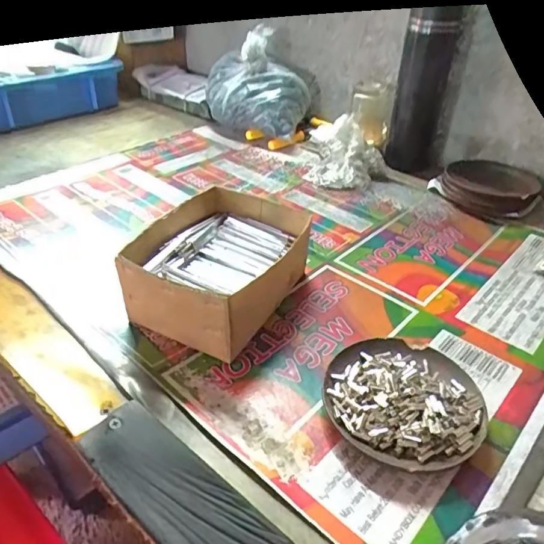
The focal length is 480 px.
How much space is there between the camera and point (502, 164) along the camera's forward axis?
0.655 metres

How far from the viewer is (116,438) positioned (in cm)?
33.0

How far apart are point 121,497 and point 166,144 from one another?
22.01 inches

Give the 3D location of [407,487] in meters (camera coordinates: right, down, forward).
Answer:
(0.088, 0.140, 0.314)

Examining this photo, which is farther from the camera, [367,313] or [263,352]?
[367,313]

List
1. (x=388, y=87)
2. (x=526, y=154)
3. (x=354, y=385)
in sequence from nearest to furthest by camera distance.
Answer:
(x=354, y=385) < (x=526, y=154) < (x=388, y=87)

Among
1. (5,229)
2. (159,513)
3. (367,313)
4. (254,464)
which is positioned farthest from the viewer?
(5,229)

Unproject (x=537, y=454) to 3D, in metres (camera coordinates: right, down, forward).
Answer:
(0.186, 0.128, 0.338)

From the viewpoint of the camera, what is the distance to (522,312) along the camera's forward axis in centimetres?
45.7

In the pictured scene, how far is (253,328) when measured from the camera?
411 millimetres

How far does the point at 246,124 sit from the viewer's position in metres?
0.763

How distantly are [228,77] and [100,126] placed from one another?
0.744 ft

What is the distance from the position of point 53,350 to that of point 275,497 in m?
0.209

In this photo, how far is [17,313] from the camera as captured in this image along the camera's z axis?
1.431 ft

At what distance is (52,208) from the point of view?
586 millimetres

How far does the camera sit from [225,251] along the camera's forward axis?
18.34 inches

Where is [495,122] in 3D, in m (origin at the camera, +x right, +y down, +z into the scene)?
(0.299, -0.200, 0.644)

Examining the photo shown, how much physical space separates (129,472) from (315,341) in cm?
18.3

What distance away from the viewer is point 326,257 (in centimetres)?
52.2

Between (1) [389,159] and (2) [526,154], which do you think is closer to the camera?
(2) [526,154]

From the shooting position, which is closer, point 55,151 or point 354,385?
point 354,385

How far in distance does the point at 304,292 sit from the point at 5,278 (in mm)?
292

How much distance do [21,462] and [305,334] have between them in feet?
2.830
